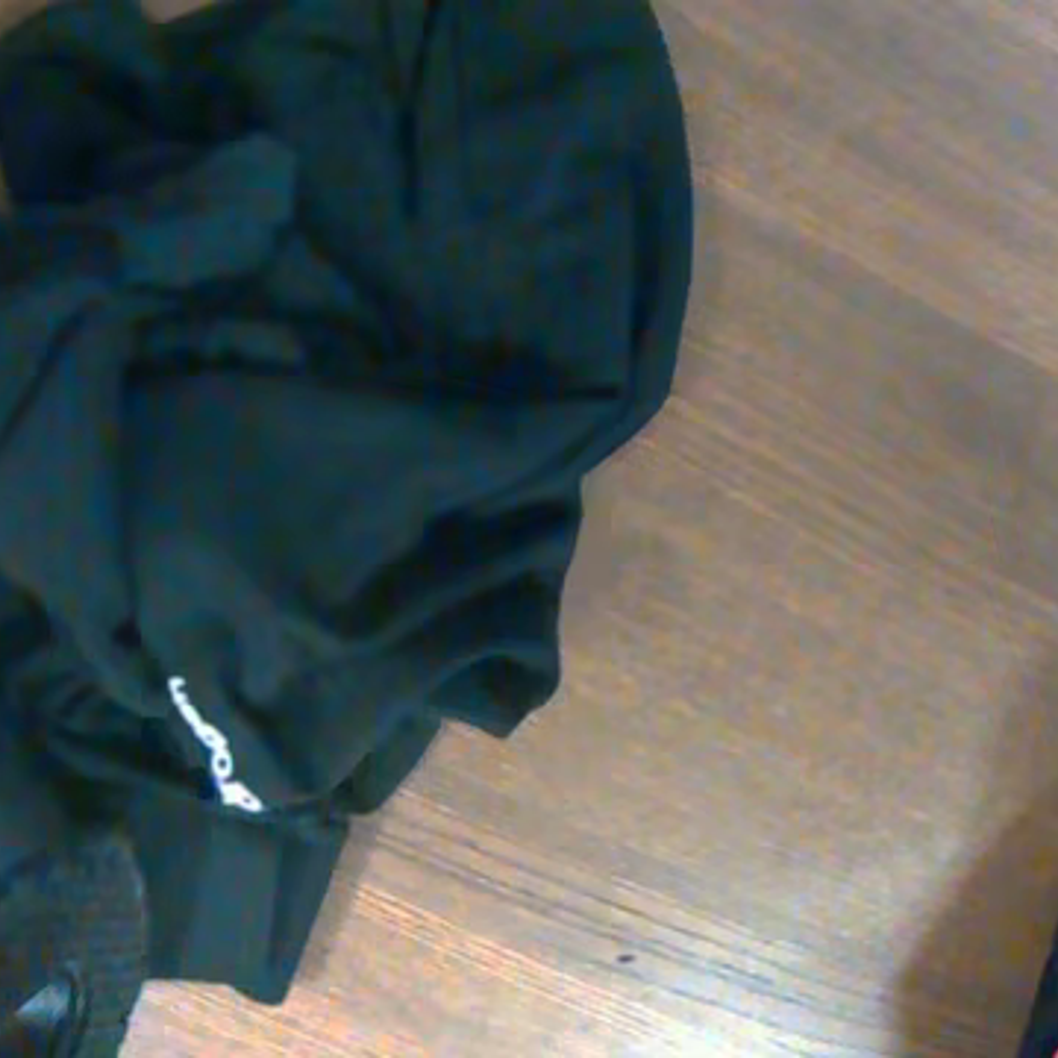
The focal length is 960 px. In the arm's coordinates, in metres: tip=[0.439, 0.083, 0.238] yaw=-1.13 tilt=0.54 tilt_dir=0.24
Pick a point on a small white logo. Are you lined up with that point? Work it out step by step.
Small white logo: at (236, 794)
Going straight down, the gripper lands at: (535, 685)
Offset right in the image ≈ -0.086 m
Offset up in the image ≈ -0.031 m
Image right, in the arm's axes = (cos(yaw), sin(yaw)) = (cos(-1.13), sin(-1.13)) = (0.427, -0.904)
Image up, in the arm's axes = (-sin(yaw), cos(yaw)) = (0.904, 0.427)
Move = offset right · image right + offset up · image up = -0.086 · (0.427, -0.904) + (-0.031) · (0.904, 0.427) = (-0.065, 0.065) m
Target = tip + move = (0.439, 0.083) + (-0.065, 0.065) = (0.374, 0.148) m
Length of the move = √((-0.065)² + 0.065²) = 0.092 m
Lined up (within 0.02 m)? 0.092 ≥ 0.02, so no
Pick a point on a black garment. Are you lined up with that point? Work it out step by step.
Black garment: at (136, 442)
Going straight down, the gripper lands at: (535, 685)
Offset right in the image ≈ -0.103 m
Offset up in the image ≈ 0.064 m
Image right, in the arm's axes = (cos(yaw), sin(yaw)) = (cos(-1.13), sin(-1.13)) = (0.427, -0.904)
Image up, in the arm's axes = (-sin(yaw), cos(yaw)) = (0.904, 0.427)
Move = offset right · image right + offset up · image up = -0.103 · (0.427, -0.904) + 0.064 · (0.904, 0.427) = (0.014, 0.120) m
Target = tip + move = (0.439, 0.083) + (0.014, 0.120) = (0.453, 0.203) m
Length of the move = √(0.014² + 0.120²) = 0.121 m
Lined up (within 0.02 m)? 0.121 ≥ 0.02, so no
